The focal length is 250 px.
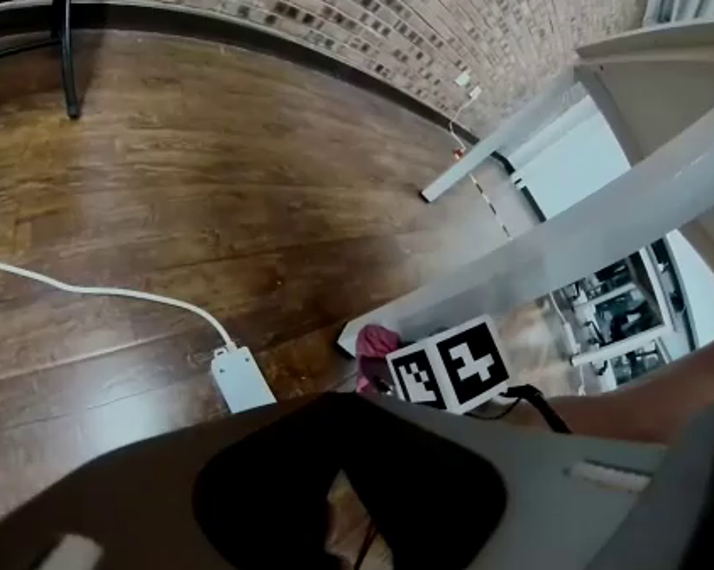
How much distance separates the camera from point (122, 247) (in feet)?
0.974

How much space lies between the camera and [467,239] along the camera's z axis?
1087mm

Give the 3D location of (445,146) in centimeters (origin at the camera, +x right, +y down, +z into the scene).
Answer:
(64.0, -96.5, 162.2)

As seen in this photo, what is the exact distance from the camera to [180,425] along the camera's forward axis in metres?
0.272

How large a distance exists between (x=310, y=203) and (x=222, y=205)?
0.211m

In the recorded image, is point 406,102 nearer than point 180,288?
No

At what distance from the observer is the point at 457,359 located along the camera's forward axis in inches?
7.74

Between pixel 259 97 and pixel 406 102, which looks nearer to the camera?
pixel 259 97

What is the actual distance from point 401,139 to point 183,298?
1202 millimetres

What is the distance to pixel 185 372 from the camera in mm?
302

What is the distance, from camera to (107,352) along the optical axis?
244mm

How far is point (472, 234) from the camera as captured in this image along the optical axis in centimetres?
115.6

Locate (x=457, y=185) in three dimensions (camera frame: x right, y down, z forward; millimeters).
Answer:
(578, -558, 1353)

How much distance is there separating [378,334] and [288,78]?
0.994 metres

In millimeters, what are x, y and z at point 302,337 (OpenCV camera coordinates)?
(-95, 92, 437)

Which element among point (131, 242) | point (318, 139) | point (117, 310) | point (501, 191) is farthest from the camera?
point (501, 191)

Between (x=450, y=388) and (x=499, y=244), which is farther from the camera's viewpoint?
(x=499, y=244)

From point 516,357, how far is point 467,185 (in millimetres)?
1066

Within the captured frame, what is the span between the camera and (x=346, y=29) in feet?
2.634

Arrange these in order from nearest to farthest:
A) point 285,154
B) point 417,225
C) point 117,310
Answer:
point 117,310 → point 285,154 → point 417,225

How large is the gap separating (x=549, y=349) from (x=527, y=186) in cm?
273.2

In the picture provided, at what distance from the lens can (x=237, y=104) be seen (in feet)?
1.856

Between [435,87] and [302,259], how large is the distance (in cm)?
164.3
